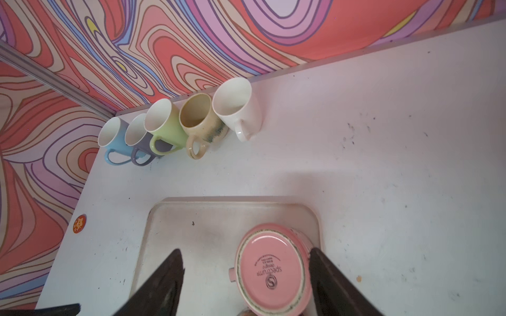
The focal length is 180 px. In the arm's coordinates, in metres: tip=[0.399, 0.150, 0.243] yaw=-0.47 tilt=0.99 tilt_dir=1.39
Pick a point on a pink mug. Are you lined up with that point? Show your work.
Pink mug: at (271, 270)
Going straight down, the gripper lands at: (284, 254)
Offset right in the image ≈ -0.016 m
Offset up in the image ≈ -0.015 m
Image right, in the arm's axes = (cos(yaw), sin(yaw)) = (cos(-0.47), sin(-0.47)) = (0.892, -0.453)
Image up, in the arm's axes = (-sin(yaw), cos(yaw)) = (0.453, 0.892)
Move = offset right × image right + offset up × image up = -0.016 × (0.892, -0.453) + (-0.015) × (0.453, 0.892) = (-0.021, -0.006) m
Target = tip + move = (0.399, 0.150) + (-0.021, -0.006) = (0.378, 0.144) m
Length of the move = √((-0.021)² + (-0.006)²) = 0.022 m
Lined up (within 0.02 m)? 0.022 ≥ 0.02, so no
